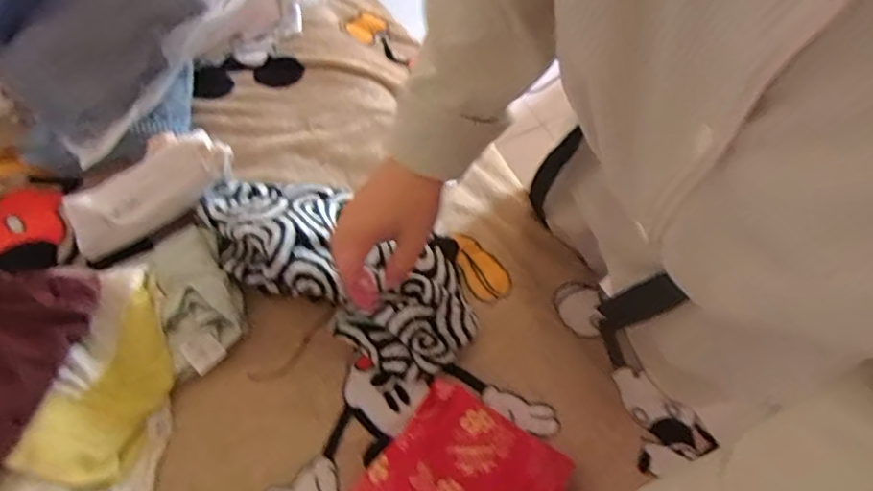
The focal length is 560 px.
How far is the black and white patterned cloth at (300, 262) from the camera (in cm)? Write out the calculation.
Edges: (215, 184), (469, 345)
Real size ≈ 28.4 cm
Apparent size = √((469 - 215)² + (345 - 184)²) = 301 px
Depth = focal length · real size / apparent size = 560 · 28.4 / 301 = 52.8 cm
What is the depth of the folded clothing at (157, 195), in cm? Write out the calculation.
Edges: (76, 243), (230, 146)
Real size ≈ 18.0 cm
Apparent size = √((230 - 76)² + (243 - 146)²) = 182 px
Depth = focal length · real size / apparent size = 560 · 18.0 / 182 = 55.4 cm
